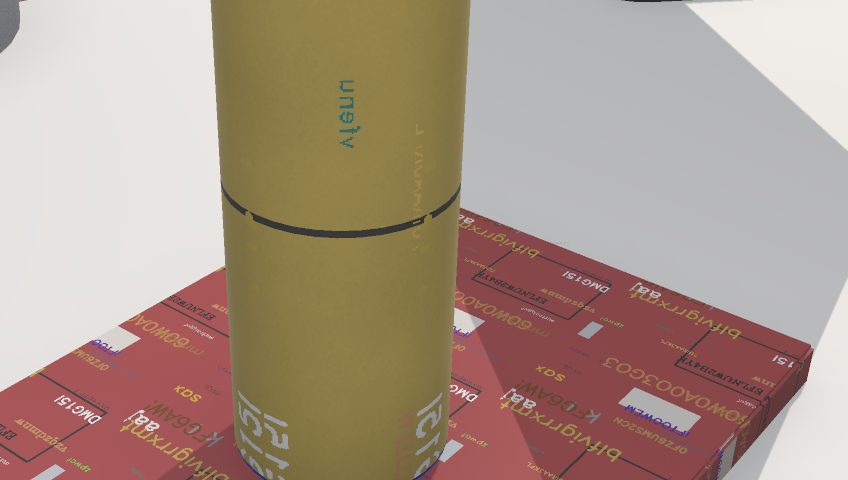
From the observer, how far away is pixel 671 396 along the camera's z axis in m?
0.343

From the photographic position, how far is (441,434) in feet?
1.015

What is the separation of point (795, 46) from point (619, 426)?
1.061 feet

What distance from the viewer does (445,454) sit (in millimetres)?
320

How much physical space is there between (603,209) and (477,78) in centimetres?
12.0

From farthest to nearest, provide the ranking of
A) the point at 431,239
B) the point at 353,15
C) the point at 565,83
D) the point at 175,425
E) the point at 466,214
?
the point at 565,83 → the point at 466,214 → the point at 175,425 → the point at 431,239 → the point at 353,15

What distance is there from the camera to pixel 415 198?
0.264 m

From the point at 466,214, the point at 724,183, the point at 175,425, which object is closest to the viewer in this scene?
the point at 175,425

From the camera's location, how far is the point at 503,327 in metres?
0.369

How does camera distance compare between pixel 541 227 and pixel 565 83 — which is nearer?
pixel 541 227

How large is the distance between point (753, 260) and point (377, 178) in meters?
0.211

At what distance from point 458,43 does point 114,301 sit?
18.2 cm

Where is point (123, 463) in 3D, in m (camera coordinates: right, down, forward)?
(-0.073, 0.055, 0.313)

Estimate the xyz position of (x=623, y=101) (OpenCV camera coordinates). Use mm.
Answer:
(83, -58, 538)

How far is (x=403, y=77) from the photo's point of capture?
248 mm

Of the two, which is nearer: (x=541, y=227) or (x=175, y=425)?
(x=175, y=425)

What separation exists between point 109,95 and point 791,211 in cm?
27.3

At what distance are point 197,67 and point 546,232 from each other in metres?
0.194

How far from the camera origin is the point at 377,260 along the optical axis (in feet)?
0.876

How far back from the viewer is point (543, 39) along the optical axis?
595 mm

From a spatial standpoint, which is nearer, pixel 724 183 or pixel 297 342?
pixel 297 342

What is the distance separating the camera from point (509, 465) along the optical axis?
31.7cm

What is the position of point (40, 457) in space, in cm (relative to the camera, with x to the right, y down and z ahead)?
(-9.4, 5.3, 31.4)
